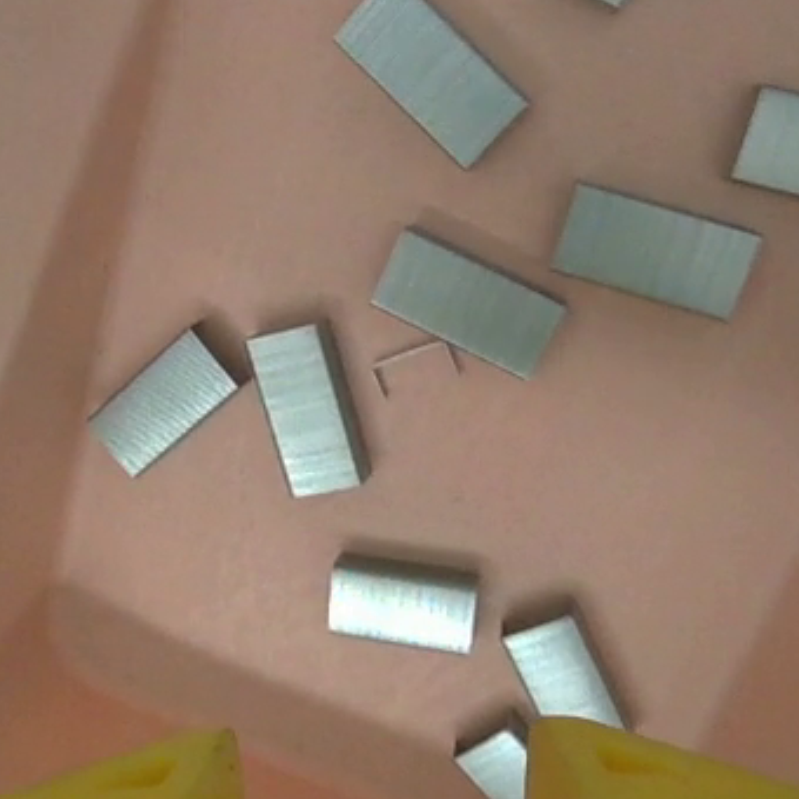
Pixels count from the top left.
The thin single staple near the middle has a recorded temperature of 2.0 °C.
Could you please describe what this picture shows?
Several silvery blocks that look like strips of staples lie scattered on a pinkish surface with a single thin staple among them, and two yellow gripper tips show at the bottom edge.
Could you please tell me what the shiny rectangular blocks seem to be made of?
They seem to be made of silvery metal.
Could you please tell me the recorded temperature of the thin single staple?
It is 2.0 °C.
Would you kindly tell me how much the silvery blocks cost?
I'm sorry, but the photo doesn't show what they cost, so I can't tell.
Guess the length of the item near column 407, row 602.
close to 24 mm
